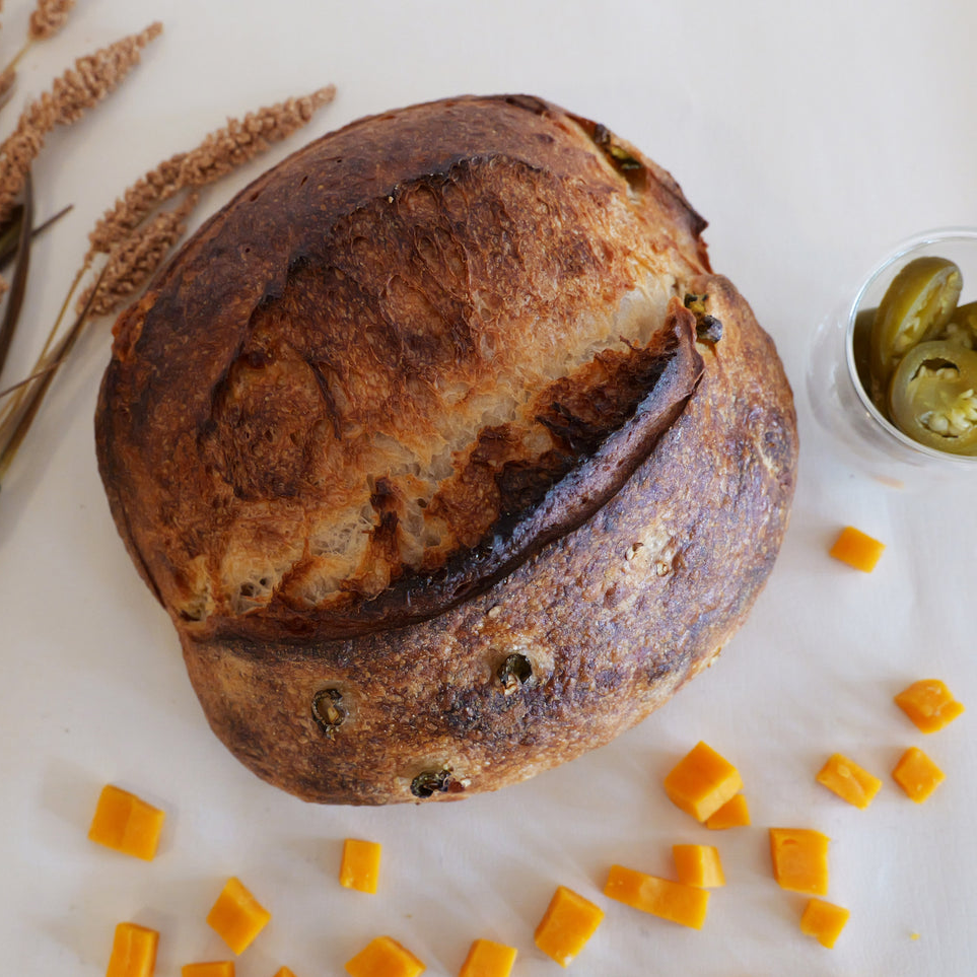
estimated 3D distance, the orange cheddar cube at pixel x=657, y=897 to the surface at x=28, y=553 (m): 0.23
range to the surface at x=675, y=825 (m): 0.37
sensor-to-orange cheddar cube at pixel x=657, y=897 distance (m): 0.36
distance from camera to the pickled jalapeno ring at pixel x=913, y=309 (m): 0.34
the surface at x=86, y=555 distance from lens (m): 0.38
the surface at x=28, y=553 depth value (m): 0.38
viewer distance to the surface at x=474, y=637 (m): 0.29
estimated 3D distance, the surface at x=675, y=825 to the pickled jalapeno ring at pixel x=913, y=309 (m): 0.17
